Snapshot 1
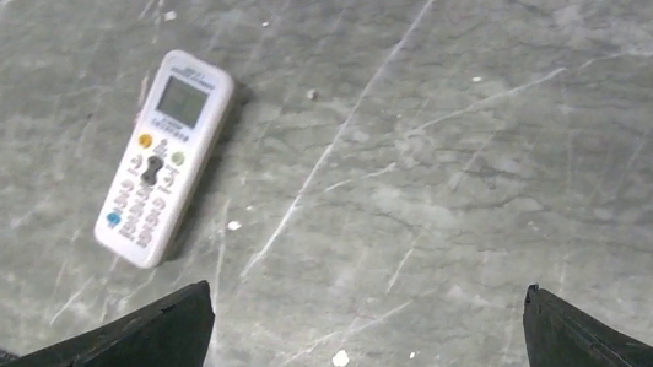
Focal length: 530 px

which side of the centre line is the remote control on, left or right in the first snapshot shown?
Left

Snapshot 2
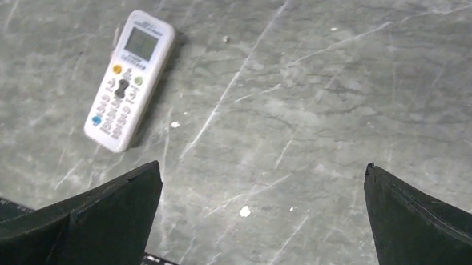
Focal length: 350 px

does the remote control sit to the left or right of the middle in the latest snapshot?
Left

